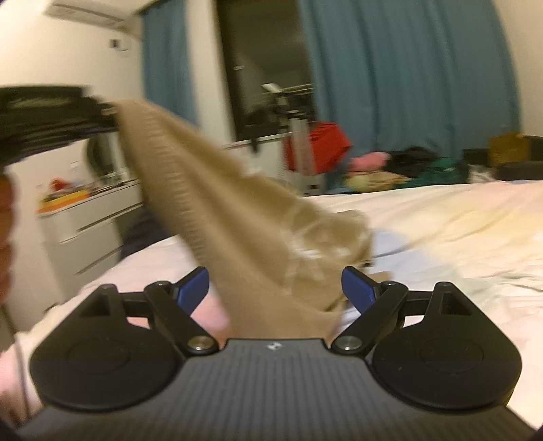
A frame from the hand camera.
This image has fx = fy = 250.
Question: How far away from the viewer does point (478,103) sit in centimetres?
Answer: Relative to the camera, point (478,103) sits at a depth of 127 cm.

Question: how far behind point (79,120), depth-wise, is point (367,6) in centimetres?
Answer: Along the optical axis, point (367,6) lies beyond point (79,120) by 111 cm.

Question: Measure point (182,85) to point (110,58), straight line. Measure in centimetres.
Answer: A straight line from point (182,85) to point (110,58) would be 80 cm long.

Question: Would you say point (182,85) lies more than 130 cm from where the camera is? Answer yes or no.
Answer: Yes.

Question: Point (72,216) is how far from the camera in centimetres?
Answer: From the viewpoint of this photo, point (72,216) is 94 cm away.

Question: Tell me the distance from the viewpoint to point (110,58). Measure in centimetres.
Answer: Point (110,58) sits 159 cm from the camera.

